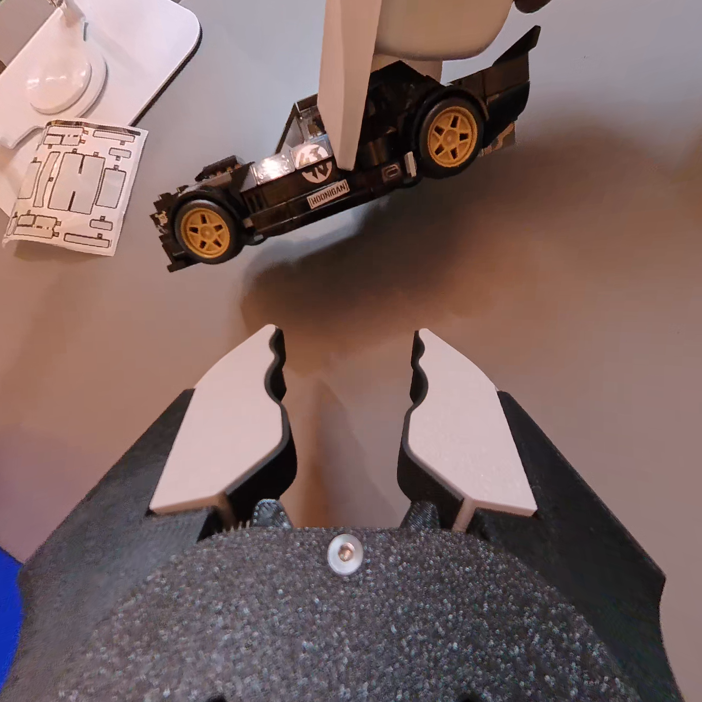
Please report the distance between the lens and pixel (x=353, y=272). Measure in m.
About 0.186 meters
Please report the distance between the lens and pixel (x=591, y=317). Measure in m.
About 0.157 meters
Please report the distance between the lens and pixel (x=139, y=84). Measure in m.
About 0.243 meters
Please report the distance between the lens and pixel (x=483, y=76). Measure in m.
About 0.105 meters
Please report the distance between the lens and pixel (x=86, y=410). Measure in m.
About 0.205 meters
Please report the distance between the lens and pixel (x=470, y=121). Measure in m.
About 0.104 meters
